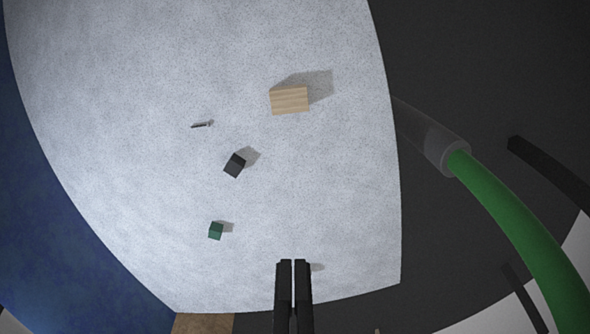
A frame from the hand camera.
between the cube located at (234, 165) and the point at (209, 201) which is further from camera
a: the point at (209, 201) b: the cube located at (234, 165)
a
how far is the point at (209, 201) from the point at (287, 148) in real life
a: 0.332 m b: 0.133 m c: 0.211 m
c
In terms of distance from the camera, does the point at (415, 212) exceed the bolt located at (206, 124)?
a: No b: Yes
b
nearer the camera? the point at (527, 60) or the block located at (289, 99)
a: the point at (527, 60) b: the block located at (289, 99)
b
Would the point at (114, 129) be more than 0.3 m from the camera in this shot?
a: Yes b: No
a
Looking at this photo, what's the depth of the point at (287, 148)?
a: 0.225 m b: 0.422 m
b
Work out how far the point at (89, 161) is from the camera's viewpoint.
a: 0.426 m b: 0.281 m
a
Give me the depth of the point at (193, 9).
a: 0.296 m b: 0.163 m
a
